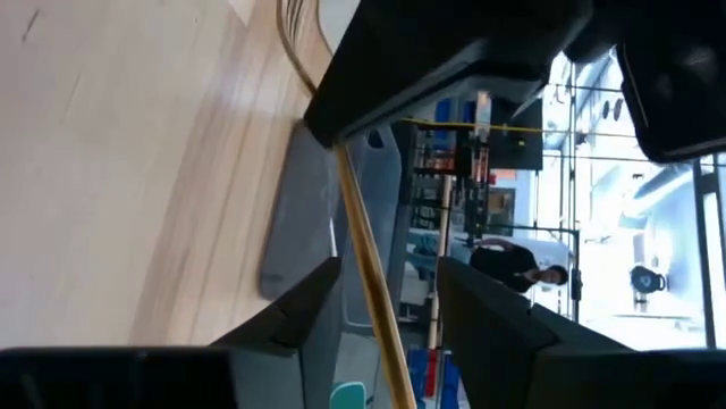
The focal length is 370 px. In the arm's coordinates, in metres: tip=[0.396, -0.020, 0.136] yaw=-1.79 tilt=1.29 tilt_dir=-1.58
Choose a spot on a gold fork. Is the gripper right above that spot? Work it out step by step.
Gold fork: at (369, 267)
Where the gripper would land: (366, 266)
Offset right in the image ≈ 0.002 m
Offset up in the image ≈ -0.001 m
Image right, in the arm's axes = (cos(yaw), sin(yaw)) = (cos(-1.79), sin(-1.79)) = (-0.217, -0.976)
Image up, in the arm's axes = (-sin(yaw), cos(yaw)) = (0.976, -0.217)
Move = offset right × image right + offset up × image up = 0.002 × (-0.217, -0.976) + (-0.001) × (0.976, -0.217) = (-0.001, -0.002) m
Goal = tip + move = (0.396, -0.020) + (-0.001, -0.002) = (0.395, -0.022) m
Length of the move = √((-0.001)² + (-0.002)²) = 0.002 m
Lined up (within 0.02 m)? 0.002 < 0.02, so yes
